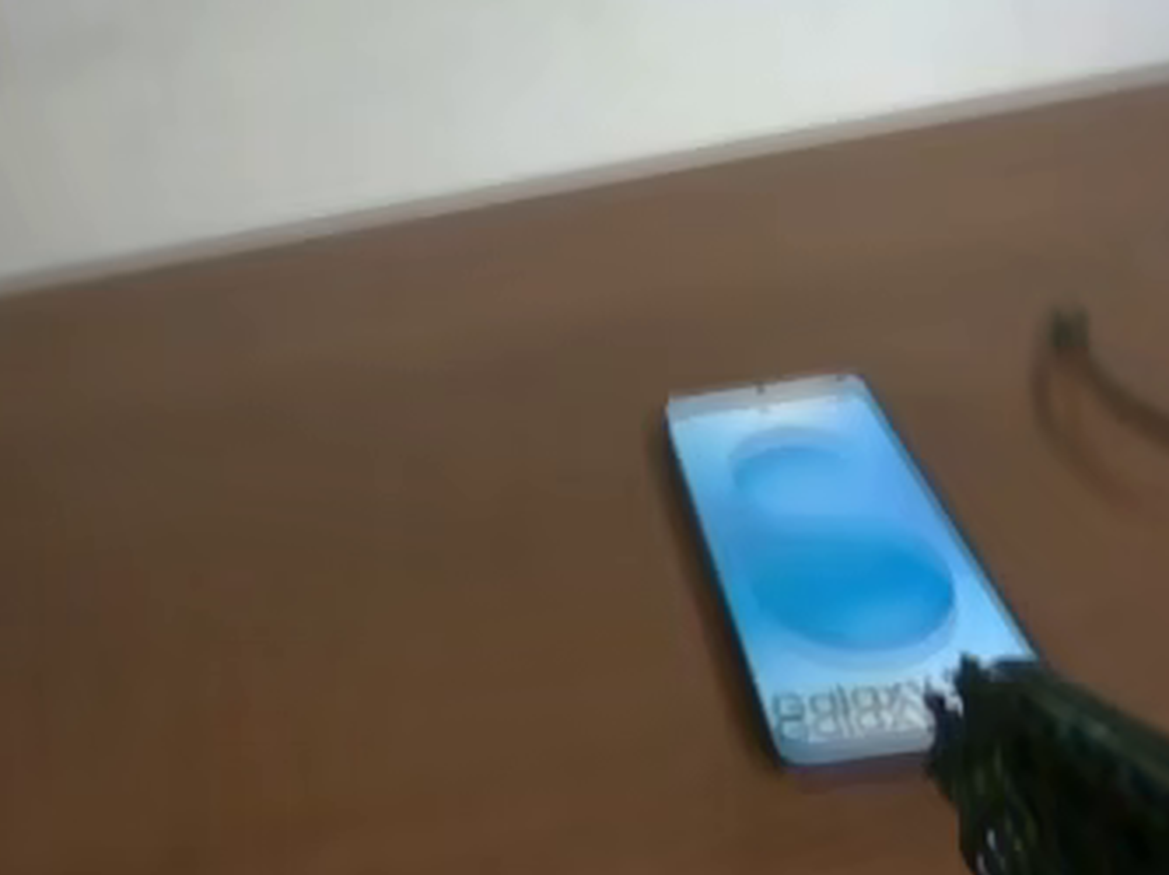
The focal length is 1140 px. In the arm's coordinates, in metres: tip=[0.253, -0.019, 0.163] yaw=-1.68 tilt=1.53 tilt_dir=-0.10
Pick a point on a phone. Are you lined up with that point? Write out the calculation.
Phone: pixel (859, 596)
Spot straight below the gripper: below the image
Error right in the image ≈ 0.093 m
Error up in the image ≈ 0.178 m
Image right, in the arm's axes = (cos(yaw), sin(yaw)) = (cos(-1.68), sin(-1.68)) = (-0.109, -0.994)
Image up, in the arm's axes = (-sin(yaw), cos(yaw)) = (0.994, -0.109)
Move = error right × image right + error up × image up = 0.093 × (-0.109, -0.994) + 0.178 × (0.994, -0.109) = (0.167, -0.112) m
Goal = tip + move = (0.253, -0.019) + (0.167, -0.112) = (0.420, -0.131) m
Distance to move = √(0.167² + (-0.112)²) = 0.201 m
Lined up (within 0.02 m)? 0.201 ≥ 0.02, so no
